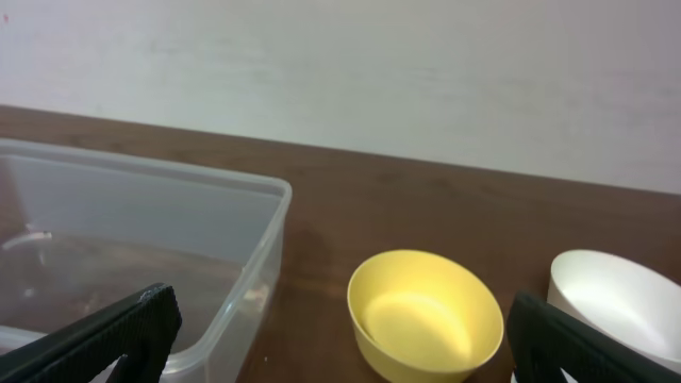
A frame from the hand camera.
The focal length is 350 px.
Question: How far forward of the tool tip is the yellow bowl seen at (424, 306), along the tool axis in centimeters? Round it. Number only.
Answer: 17

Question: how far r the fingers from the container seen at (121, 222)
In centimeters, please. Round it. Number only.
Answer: 34

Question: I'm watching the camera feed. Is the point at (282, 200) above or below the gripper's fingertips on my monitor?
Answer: above

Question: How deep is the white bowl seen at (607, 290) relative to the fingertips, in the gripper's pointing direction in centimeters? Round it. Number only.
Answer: 19

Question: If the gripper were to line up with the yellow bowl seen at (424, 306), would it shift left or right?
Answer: right

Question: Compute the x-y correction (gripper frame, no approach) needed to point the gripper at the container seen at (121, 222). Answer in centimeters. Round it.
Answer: left 22 and down 11

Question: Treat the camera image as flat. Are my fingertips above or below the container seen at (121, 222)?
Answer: below

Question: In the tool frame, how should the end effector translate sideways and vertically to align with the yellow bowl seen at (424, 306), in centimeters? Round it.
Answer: right 8 and down 16

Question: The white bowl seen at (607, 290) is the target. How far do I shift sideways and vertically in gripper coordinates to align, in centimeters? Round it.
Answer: right 26 and down 16

